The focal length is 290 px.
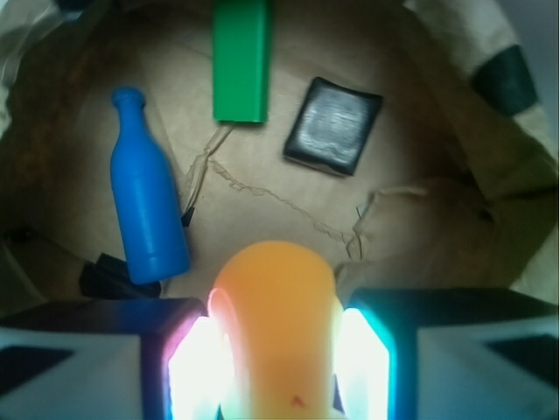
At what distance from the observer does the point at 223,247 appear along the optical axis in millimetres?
188

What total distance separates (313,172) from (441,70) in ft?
0.28

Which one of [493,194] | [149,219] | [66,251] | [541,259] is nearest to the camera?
[541,259]

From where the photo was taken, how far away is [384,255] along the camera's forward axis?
184 mm

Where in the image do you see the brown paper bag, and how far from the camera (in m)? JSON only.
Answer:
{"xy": [289, 197], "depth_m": 0.183}

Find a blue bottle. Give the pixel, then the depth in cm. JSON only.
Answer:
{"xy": [144, 197], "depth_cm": 15.1}

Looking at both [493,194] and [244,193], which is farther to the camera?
[244,193]

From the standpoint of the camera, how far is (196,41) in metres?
0.17

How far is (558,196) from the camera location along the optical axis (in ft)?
0.24

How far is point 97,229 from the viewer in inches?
7.32

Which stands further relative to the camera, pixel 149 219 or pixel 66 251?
pixel 66 251

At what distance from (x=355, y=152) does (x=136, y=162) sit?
118 mm

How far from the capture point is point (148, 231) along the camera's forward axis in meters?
0.15

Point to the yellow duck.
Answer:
[276,328]

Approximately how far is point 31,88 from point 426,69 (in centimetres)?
20.1

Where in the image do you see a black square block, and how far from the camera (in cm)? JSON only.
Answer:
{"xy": [333, 125], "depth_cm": 15.4}

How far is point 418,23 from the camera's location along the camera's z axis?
101 mm

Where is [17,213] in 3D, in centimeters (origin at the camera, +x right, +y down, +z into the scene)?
(-16.8, 0.0, 18.2)

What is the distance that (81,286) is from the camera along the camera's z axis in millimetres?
189

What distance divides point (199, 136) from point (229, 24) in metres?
0.06

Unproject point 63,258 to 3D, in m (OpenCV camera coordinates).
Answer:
(-0.137, 0.030, 0.188)

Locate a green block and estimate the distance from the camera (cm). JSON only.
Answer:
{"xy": [238, 56], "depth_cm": 14.8}
